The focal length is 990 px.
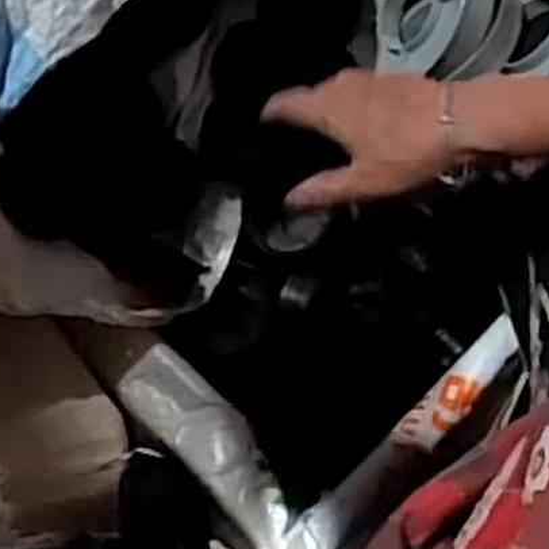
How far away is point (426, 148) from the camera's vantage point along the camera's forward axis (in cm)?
53.8

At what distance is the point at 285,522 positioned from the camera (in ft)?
2.315

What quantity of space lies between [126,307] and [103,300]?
0.063ft

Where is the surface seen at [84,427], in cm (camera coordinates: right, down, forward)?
(-12.9, 10.4, 73.1)

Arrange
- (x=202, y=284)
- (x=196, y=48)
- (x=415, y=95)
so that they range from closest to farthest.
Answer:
(x=415, y=95), (x=202, y=284), (x=196, y=48)

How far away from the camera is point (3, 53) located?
23.09 inches

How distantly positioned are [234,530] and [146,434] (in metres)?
0.096

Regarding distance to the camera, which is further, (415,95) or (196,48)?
(196,48)

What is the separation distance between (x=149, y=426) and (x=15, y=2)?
1.048ft

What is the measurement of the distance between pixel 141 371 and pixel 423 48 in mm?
349

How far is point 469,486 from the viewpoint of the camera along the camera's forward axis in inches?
21.97

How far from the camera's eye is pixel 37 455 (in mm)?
693

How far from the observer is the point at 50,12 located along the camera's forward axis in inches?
23.15

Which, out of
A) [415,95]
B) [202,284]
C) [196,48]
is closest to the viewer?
[415,95]

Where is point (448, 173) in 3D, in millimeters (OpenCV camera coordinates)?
(98, -56, 550)

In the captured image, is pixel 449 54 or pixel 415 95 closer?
pixel 415 95

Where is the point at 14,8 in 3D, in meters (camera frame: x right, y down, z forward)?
(-0.153, -0.157, 0.591)

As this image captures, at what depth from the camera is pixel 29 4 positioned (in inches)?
23.18

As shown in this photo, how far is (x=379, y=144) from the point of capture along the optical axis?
0.550 m

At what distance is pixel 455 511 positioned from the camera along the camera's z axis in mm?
550

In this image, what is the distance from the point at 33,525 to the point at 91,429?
0.097 meters

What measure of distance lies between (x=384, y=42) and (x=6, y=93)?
1.263 feet
